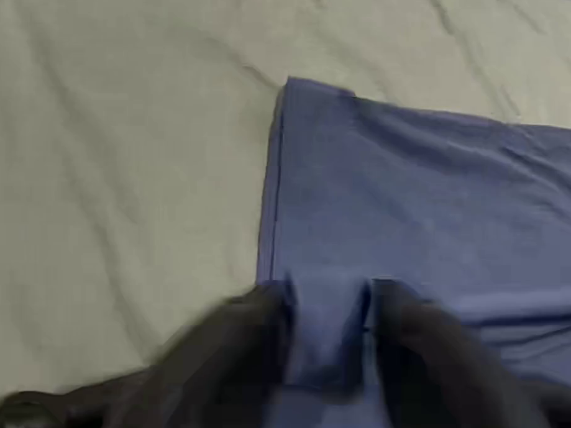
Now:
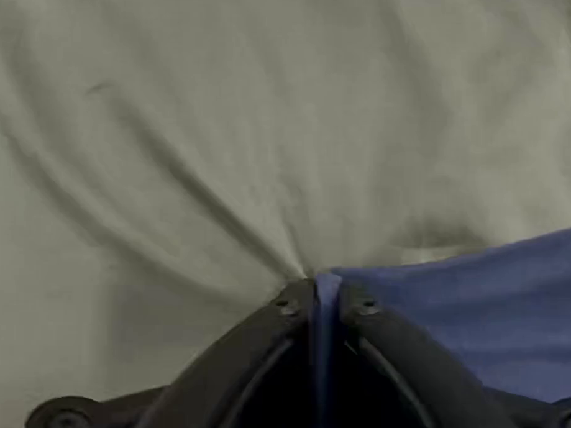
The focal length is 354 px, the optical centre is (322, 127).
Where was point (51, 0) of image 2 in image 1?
[124, 129]
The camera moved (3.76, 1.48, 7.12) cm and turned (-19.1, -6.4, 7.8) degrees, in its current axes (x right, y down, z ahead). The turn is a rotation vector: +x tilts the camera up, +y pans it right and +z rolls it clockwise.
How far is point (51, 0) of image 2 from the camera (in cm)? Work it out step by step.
Match in image 1: (124, 129)
Lens distortion: too large to triangulate
Estimated depth ≈ 15.2 cm
